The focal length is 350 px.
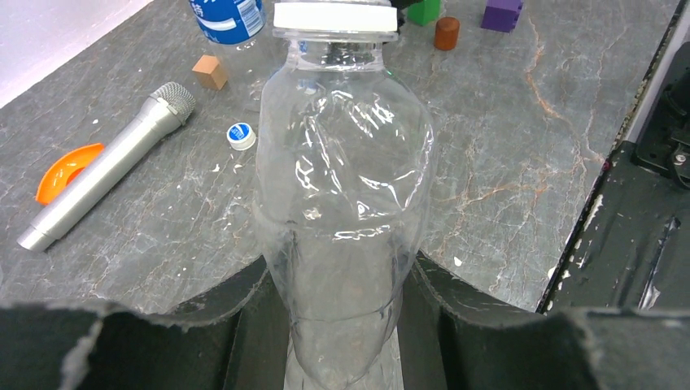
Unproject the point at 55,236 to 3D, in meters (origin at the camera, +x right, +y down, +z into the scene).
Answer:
(-0.308, 0.043, 0.363)

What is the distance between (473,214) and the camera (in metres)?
0.34

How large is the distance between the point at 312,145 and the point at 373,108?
0.02 metres

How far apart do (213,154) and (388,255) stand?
372 mm

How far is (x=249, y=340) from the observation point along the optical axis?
2.85 inches

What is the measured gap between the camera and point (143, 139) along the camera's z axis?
39.8cm

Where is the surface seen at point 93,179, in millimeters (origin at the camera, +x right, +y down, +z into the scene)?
(-277, -17, 376)

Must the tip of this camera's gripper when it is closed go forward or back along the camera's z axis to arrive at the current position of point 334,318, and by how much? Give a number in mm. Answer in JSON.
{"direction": "back", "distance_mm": 60}

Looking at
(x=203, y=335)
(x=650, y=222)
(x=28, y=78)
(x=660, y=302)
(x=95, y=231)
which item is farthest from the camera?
(x=28, y=78)

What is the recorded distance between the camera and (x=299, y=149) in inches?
3.14

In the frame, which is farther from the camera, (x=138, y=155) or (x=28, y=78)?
(x=28, y=78)

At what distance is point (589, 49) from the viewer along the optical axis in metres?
0.43

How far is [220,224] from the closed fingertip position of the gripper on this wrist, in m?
0.26

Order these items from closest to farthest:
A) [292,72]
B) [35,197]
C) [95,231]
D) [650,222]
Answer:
1. [292,72]
2. [650,222]
3. [95,231]
4. [35,197]

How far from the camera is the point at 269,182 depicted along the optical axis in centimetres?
8.4

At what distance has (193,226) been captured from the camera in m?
0.37

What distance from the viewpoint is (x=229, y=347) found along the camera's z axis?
6.1cm

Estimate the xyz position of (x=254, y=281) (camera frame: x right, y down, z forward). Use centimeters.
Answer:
(-2.5, 2.3, 9.3)

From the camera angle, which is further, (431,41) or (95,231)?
(431,41)

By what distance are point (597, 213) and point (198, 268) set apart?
1.273 feet

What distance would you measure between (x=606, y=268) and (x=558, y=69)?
24.9 cm

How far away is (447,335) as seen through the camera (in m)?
0.07

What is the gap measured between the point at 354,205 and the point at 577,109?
0.41 m

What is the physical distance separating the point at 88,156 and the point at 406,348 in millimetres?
447

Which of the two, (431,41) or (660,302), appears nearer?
(660,302)

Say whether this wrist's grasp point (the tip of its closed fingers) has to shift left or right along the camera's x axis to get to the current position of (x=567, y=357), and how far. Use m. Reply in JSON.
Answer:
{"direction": "right", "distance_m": 0.025}

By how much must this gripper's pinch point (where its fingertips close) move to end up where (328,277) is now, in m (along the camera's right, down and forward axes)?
(-0.003, 0.001, -0.065)
